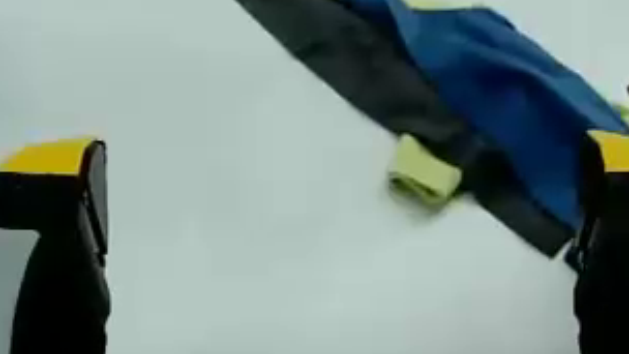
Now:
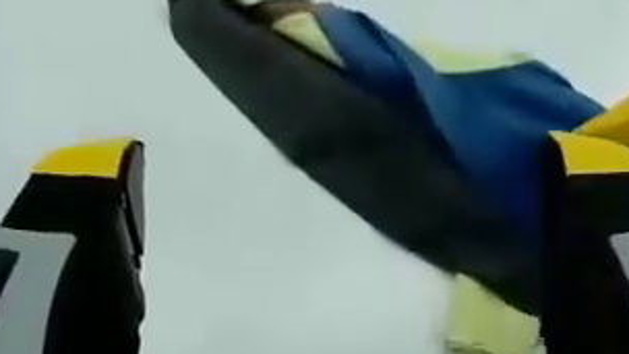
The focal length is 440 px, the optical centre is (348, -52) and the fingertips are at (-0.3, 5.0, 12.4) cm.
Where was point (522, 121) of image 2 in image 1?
[472, 46]
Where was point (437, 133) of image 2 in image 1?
[404, 48]
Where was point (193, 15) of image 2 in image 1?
out of view
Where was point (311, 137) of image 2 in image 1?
[313, 43]
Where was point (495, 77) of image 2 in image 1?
[456, 14]
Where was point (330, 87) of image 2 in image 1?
[330, 12]
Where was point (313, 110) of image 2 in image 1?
[318, 28]
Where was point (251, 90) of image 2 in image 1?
[274, 15]
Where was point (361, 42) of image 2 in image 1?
out of view
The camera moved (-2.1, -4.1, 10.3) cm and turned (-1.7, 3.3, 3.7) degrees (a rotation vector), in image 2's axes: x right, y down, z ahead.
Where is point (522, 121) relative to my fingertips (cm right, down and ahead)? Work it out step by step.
Match in image 1: (472, 46)
Lens distortion: too large to triangulate
Depth by eye ≈ 23.1 cm
Right of the camera ≈ 10.3 cm
Down from the camera ≈ 10.2 cm
Offset = (right, down, depth) - fingertips = (10.3, 10.2, 23.1) - (-0.3, 5.0, 12.4) = (10.6, 5.2, 10.7) cm
Between the fingers? no
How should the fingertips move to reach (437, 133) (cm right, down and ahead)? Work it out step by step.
Match in image 1: (404, 48)
Lens distortion: too large to triangulate
Depth by eye ≈ 22.4 cm
Right of the camera ≈ 4.9 cm
Down from the camera ≈ 10.2 cm
Offset = (right, down, depth) - fingertips = (4.9, 10.2, 22.4) - (-0.3, 5.0, 12.4) = (5.2, 5.2, 10.0) cm
Between the fingers? no
